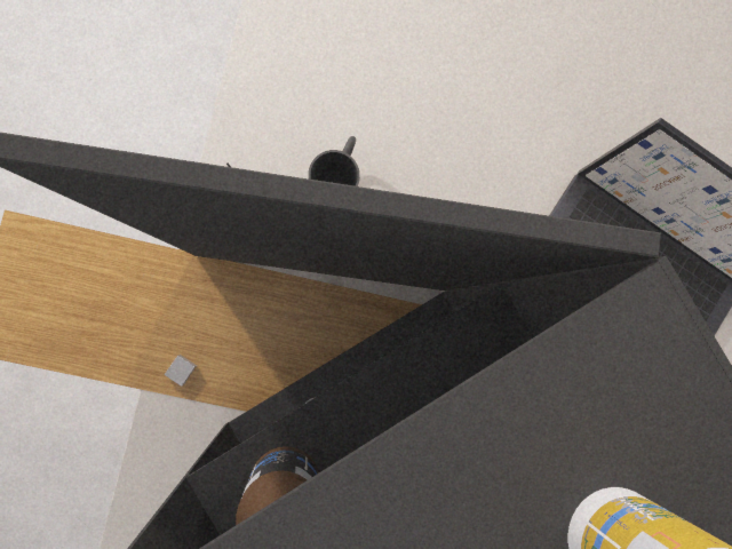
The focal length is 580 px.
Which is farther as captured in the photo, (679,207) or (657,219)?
(657,219)

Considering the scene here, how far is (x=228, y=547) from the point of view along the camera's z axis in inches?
11.38

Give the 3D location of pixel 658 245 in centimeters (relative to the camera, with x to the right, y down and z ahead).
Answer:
(16.1, -1.6, 31.9)

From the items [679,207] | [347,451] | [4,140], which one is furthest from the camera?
[679,207]

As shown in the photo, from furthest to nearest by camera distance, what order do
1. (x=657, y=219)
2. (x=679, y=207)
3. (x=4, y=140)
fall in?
1. (x=657, y=219)
2. (x=679, y=207)
3. (x=4, y=140)

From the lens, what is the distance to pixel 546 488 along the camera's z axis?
305 mm

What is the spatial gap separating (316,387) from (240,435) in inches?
4.89

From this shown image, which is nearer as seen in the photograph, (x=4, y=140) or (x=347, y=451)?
(x=4, y=140)

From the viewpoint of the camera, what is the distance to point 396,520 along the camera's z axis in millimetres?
297

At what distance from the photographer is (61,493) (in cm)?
147.1

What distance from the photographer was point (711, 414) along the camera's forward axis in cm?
31.6

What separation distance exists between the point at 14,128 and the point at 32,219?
0.890 metres

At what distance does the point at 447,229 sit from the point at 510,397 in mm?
96

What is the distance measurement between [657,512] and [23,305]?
816 mm

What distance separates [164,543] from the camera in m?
0.431

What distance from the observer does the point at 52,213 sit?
1511 mm

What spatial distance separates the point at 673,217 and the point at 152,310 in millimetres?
757

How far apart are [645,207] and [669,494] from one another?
2.075 feet

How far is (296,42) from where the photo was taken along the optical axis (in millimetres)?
863

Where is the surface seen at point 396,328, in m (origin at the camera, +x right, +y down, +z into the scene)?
(0.044, 0.079, 0.843)

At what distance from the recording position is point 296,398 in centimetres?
82.5

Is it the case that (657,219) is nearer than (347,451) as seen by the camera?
No

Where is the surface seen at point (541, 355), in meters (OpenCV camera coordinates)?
(0.094, 0.043, 0.309)
